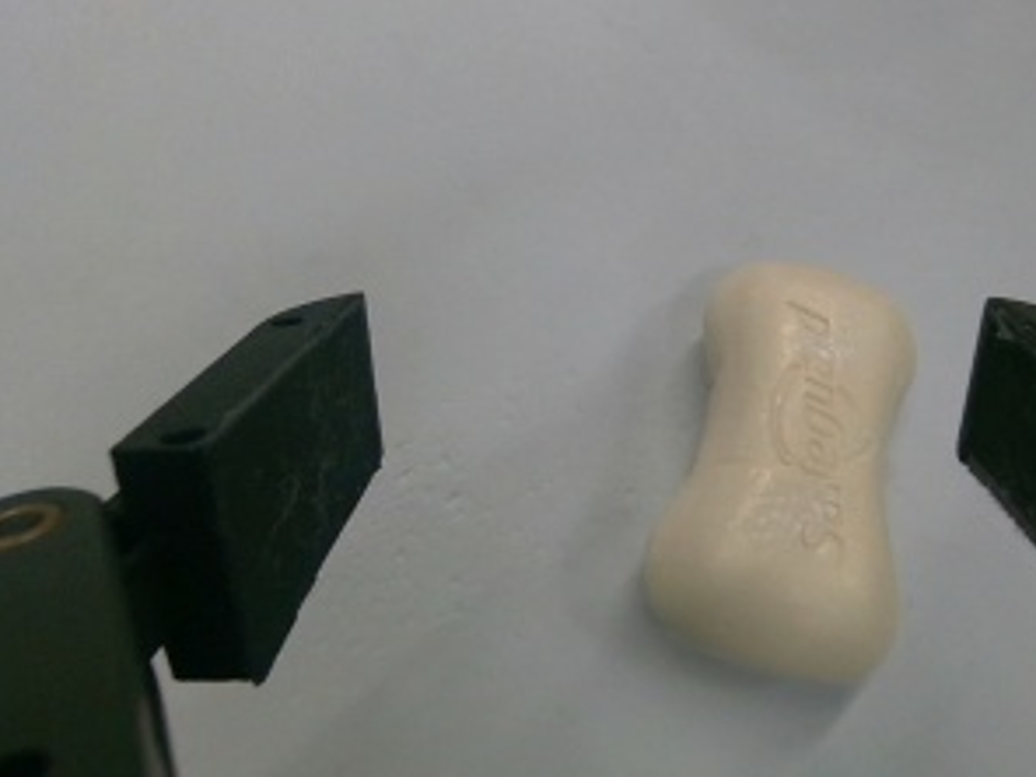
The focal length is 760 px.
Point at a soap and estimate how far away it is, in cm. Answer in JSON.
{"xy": [792, 463], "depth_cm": 15.0}
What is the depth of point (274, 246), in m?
0.194
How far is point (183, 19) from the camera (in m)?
0.227
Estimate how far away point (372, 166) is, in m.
0.211
